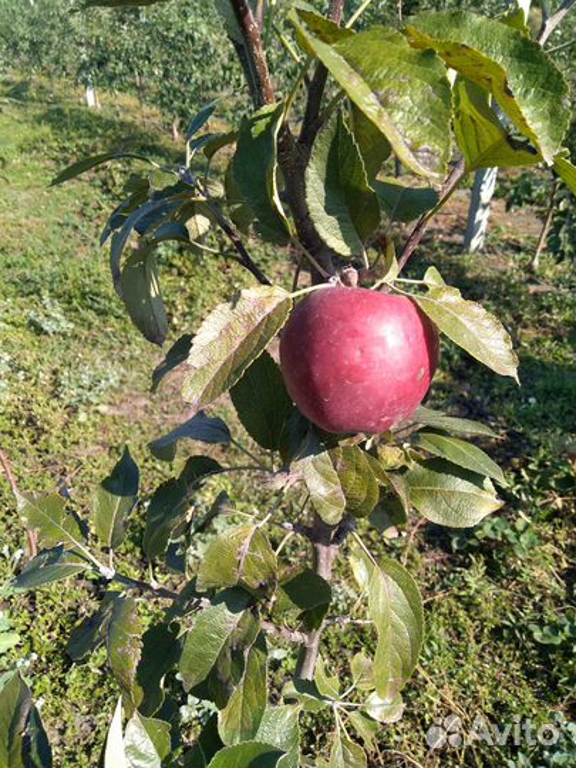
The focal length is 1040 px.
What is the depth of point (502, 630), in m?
1.48
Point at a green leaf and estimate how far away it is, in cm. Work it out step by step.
Position in the image: (390, 88)
Opposite edges: (302, 10), (450, 154)
Apparent size = √((450 - 302)² + (154 - 10)²) = 206 px
Real size ≈ 9.3 cm
Depth = focal length × real size / apparent size = 1040 × 9.3 / 206 = 47.0 cm
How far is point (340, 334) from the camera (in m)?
0.55
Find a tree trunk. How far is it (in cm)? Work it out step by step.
Position in the image: (480, 208)
Opposite edges: (471, 252), (488, 168)
Apparent size = √((488 - 471)² + (252 - 168)²) = 86 px
Real size ≈ 25.6 cm
Depth = focal length × real size / apparent size = 1040 × 25.6 / 86 = 309.6 cm
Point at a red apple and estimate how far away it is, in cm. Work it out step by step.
Position in the image: (357, 359)
Opposite edges: (280, 356), (437, 360)
Apparent size = √((437 - 280)² + (360 - 356)²) = 157 px
Real size ≈ 8.4 cm
Depth = focal length × real size / apparent size = 1040 × 8.4 / 157 = 55.6 cm
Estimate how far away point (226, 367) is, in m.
0.54
